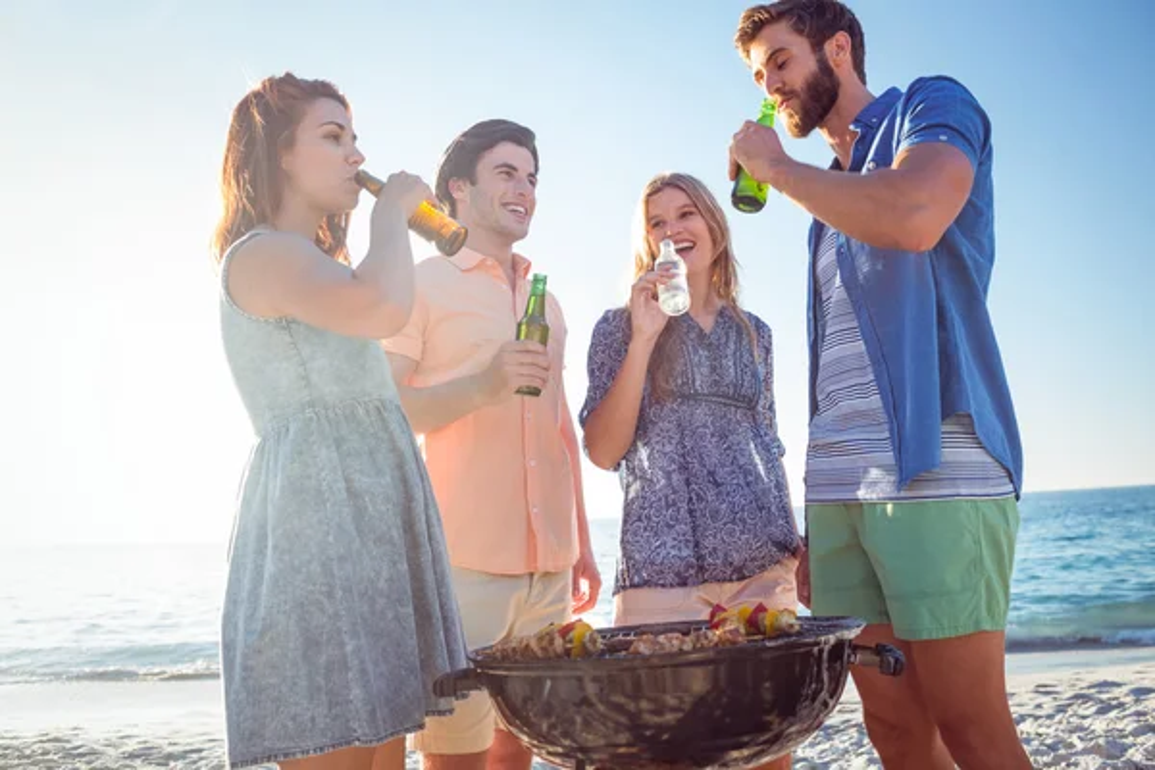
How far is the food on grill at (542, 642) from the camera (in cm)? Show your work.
Opposite edges: (487, 655), (596, 630)
True size ~ 20.3 cm
Size in pixels = sqrt((596 - 487)**2 + (655 - 630)**2) = 112 px
Focal length ~ 1070 px
Depth = focal length * true size / size in pixels = 1070 * 20.3 / 112 = 193.9 cm
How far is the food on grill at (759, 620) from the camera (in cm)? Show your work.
Opposite edges: (708, 617), (799, 622)
True size ~ 16.6 cm
Size in pixels = sqrt((799 - 708)**2 + (622 - 617)**2) = 91 px
Depth = focal length * true size / size in pixels = 1070 * 16.6 / 91 = 195.2 cm
